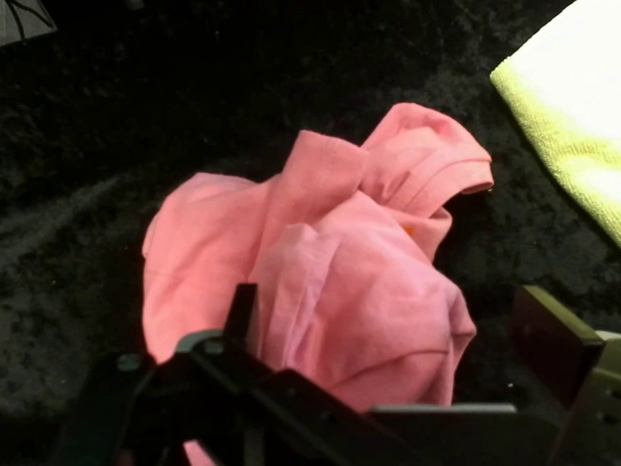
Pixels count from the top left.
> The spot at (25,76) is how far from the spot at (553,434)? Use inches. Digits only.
13.0
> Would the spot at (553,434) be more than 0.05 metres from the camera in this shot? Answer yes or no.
yes
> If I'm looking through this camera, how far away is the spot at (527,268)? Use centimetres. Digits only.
23.9
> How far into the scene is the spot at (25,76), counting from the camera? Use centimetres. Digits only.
29.1
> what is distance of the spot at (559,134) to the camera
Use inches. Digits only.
9.9
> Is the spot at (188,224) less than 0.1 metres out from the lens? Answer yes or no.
no
